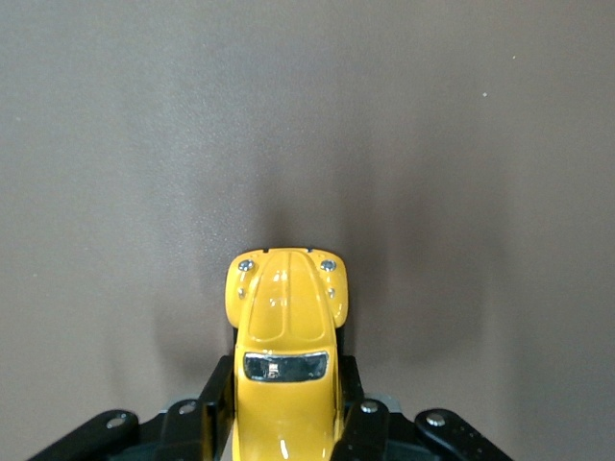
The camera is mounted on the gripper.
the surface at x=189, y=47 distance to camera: 5.6 inches
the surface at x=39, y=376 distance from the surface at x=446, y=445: 6.3 inches
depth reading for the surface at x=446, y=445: 3.8 inches
